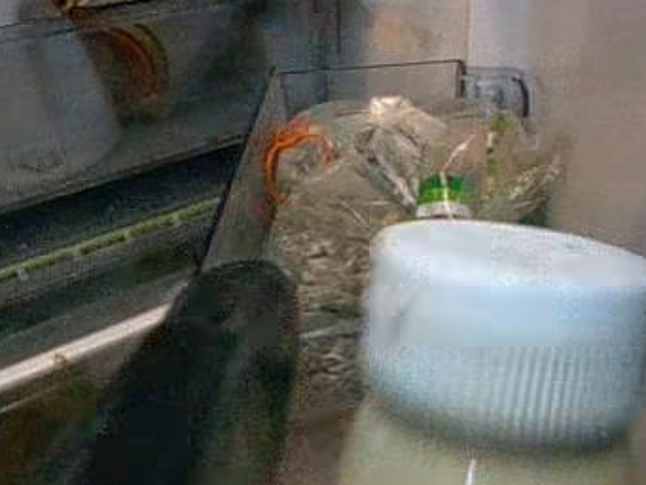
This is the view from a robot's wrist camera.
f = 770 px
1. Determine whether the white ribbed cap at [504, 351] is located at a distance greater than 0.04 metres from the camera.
Yes
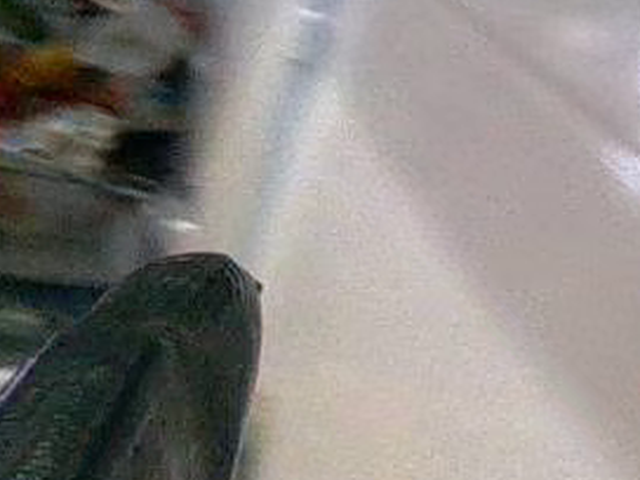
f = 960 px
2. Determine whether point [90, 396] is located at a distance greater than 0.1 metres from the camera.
No
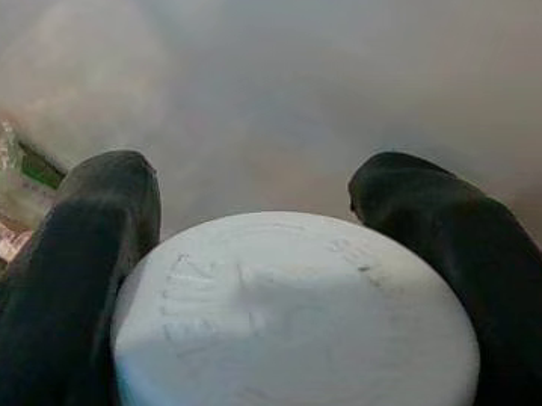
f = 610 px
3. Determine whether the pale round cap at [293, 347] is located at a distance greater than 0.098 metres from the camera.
No
